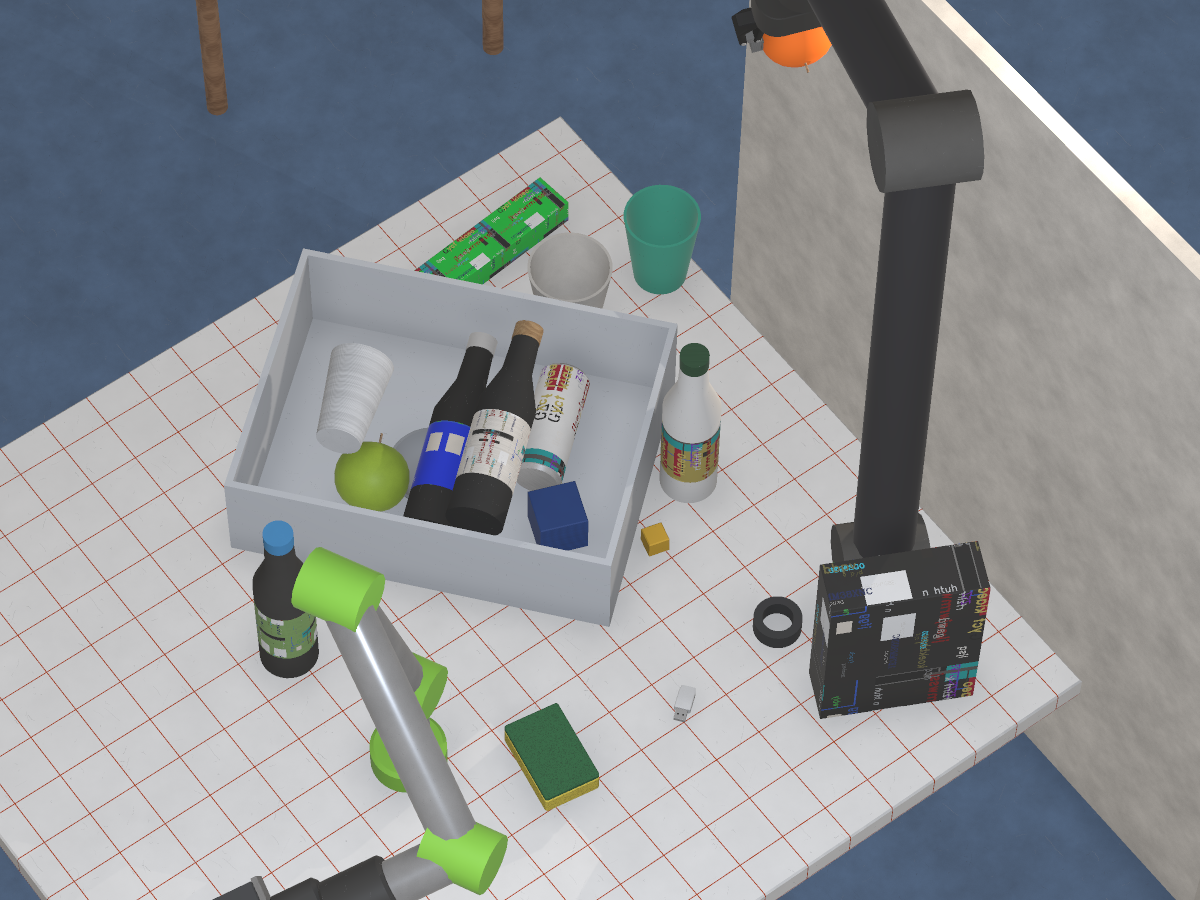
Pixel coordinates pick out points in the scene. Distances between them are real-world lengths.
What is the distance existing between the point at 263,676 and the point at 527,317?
18.57 inches

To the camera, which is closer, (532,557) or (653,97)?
(532,557)

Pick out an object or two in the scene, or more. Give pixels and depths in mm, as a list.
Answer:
- box (898, 629): 4342 mm
- block (655, 539): 4554 mm

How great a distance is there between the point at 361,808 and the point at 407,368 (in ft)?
1.718

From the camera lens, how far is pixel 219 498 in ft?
15.098

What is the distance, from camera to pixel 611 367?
183.63 inches

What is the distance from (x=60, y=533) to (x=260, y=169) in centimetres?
136.6

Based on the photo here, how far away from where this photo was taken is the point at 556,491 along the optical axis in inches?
179.04

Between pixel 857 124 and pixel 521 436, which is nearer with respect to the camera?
pixel 521 436

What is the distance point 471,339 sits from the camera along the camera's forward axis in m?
4.611

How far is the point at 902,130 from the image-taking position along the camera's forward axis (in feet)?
12.644

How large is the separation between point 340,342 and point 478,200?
0.776 ft

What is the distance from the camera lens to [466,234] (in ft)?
15.558

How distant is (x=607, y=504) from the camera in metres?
4.600

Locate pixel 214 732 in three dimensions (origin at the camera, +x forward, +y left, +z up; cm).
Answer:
(445.3, 38.6, -28.3)

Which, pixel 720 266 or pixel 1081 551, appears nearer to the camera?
pixel 1081 551

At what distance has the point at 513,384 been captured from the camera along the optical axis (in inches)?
178.28

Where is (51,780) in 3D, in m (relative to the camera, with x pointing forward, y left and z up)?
(4.422, 0.546, -0.329)
